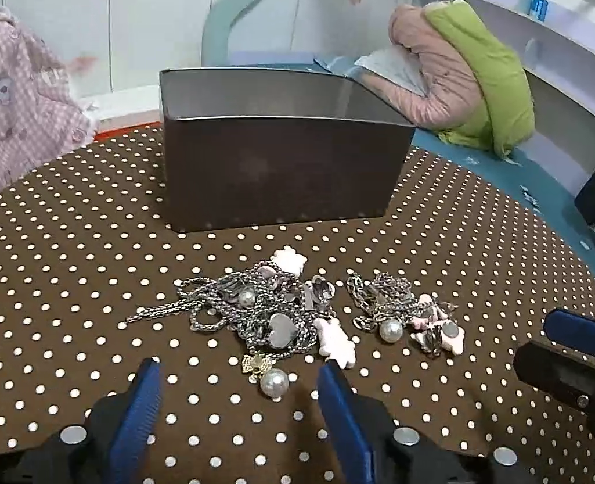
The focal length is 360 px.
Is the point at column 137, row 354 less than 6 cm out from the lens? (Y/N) N
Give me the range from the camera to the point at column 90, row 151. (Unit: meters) 0.243 m
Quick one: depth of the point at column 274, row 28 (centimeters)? 137.1 cm
